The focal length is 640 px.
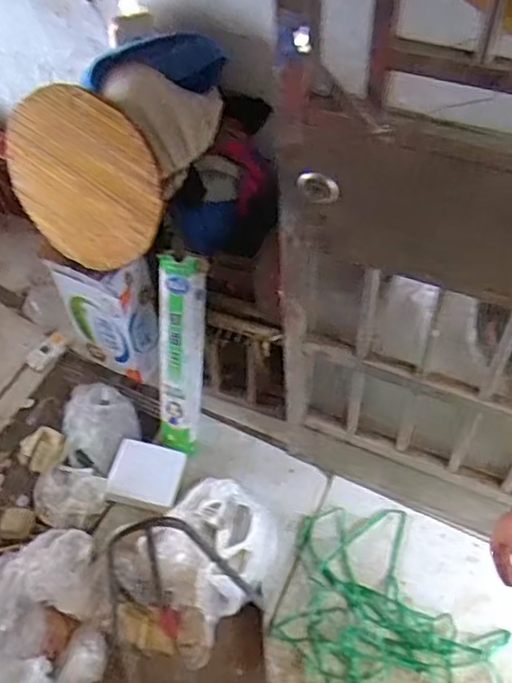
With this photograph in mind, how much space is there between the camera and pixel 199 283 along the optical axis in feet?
4.807

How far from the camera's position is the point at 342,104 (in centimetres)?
72.9

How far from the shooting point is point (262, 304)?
1.516 meters

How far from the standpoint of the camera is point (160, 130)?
140.1cm

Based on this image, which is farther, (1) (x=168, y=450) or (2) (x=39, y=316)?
(2) (x=39, y=316)

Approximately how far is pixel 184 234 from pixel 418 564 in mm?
942

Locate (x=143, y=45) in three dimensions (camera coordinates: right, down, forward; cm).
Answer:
(-25.8, -67.5, 138.5)

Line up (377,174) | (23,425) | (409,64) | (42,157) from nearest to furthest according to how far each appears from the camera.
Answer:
(409,64)
(377,174)
(42,157)
(23,425)

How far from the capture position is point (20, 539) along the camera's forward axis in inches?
61.05

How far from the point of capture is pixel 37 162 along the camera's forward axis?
1513 millimetres

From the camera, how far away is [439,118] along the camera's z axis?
71.1 centimetres

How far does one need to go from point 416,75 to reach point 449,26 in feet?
0.193

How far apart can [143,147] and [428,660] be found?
1.209 meters

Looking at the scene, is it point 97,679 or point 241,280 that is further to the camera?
point 241,280

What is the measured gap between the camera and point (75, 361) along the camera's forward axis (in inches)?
74.55

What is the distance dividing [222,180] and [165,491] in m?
0.757

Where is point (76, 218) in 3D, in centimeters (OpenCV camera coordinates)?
(-43.8, -30.3, 153.3)

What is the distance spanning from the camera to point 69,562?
1.418 meters

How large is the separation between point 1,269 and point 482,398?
1677 millimetres

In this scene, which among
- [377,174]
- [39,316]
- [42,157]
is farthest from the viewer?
[39,316]

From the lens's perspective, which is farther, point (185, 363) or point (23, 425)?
point (23, 425)

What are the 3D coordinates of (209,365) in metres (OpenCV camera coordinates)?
(-0.127, 0.059, 1.741)

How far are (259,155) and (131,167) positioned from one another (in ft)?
1.201
